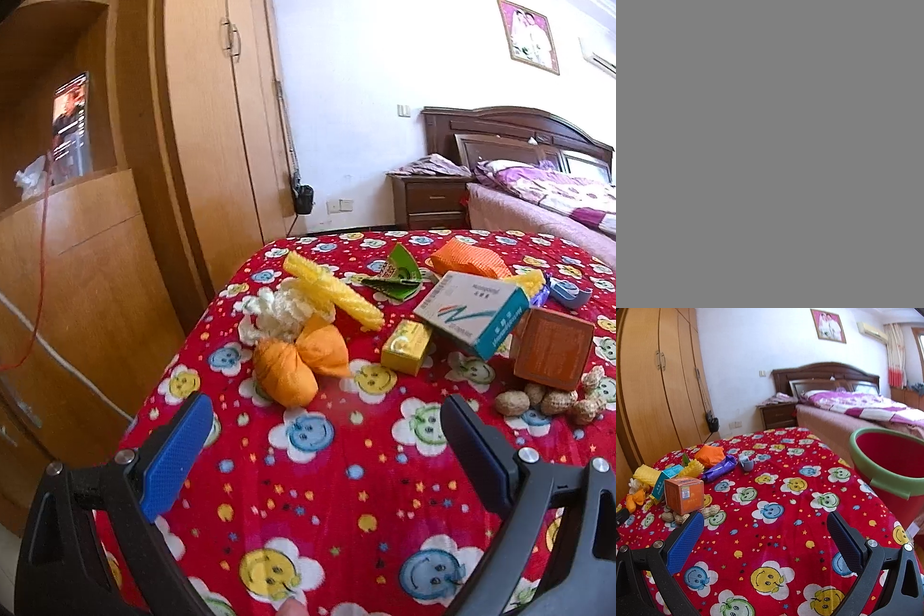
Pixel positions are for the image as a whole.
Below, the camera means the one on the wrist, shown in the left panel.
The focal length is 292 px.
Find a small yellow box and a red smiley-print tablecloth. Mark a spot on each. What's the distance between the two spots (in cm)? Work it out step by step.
Small yellow box: at (406, 347), depth: about 19.0 cm
Red smiley-print tablecloth: at (332, 474), depth: about 13.7 cm
Offset in the image plane: about 8.0 cm
Depth offset = 19.0 - 13.7 = 5.3 cm
Straight-line distance = sqrt(offset in the image plane^2 + depth offset^2) = sqrt(8.0^2 + 5.3^2) = 9.6 cm
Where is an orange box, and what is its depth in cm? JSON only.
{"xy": [552, 349], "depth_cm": 13.5}
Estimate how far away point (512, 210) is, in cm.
112.0
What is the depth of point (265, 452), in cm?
15.3
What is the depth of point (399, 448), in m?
0.145
